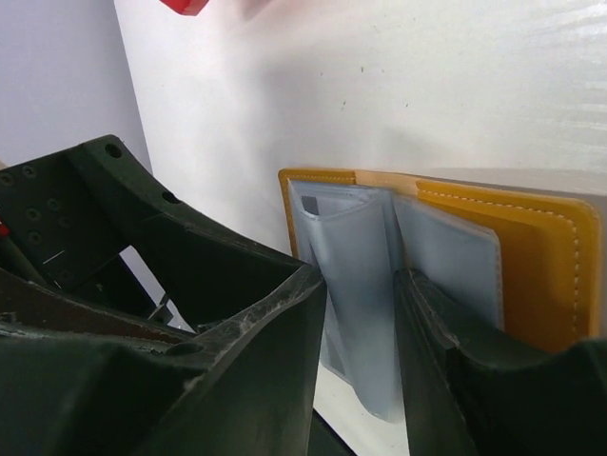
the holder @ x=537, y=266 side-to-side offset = 4.6 centimeters to the right
